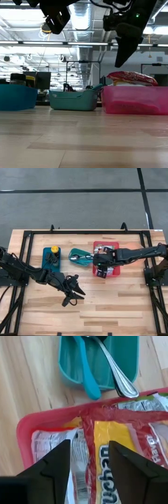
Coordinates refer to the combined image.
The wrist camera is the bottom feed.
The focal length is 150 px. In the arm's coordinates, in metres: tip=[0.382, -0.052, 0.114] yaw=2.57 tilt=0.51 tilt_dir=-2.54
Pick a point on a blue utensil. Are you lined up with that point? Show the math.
Blue utensil: at (88, 379)
Spot straight below the gripper: (82, 444)
Offset right in the image ≈ 0.016 m
Offset up in the image ≈ 0.073 m
Image right, in the arm's axes = (cos(yaw), sin(yaw)) = (cos(2.57), sin(2.57)) = (-0.841, 0.541)
Image up, in the arm's axes = (-sin(yaw), cos(yaw)) = (-0.541, -0.841)
Move = offset right * image right + offset up * image up = 0.016 * (-0.841, 0.541) + 0.073 * (-0.541, -0.841) = (-0.053, -0.053) m
Goal = tip + move = (0.382, -0.052) + (-0.053, -0.053) = (0.329, -0.105) m
Distance to move = sqrt((-0.053)^2 + (-0.053)^2) = 0.075 m
Lined up (within 0.02 m)? 0.075 >= 0.02, so no
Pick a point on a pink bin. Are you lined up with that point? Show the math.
Pink bin: at (26, 431)
Spot straight below the gripper: (82, 444)
Offset right in the image ≈ -0.052 m
Offset up in the image ≈ 0.013 m
Image right, in the arm's axes = (cos(yaw), sin(yaw)) = (cos(2.57), sin(2.57)) = (-0.841, 0.541)
Image up, in the arm's axes = (-sin(yaw), cos(yaw)) = (-0.541, -0.841)
Move = offset right * image right + offset up * image up = -0.052 * (-0.841, 0.541) + 0.013 * (-0.541, -0.841) = (0.037, -0.039) m
Goal = tip + move = (0.382, -0.052) + (0.037, -0.039) = (0.419, -0.091) m
Distance to move = sqrt(0.037^2 + (-0.039)^2) = 0.054 m
Lined up (within 0.02 m)? 0.054 >= 0.02, so no
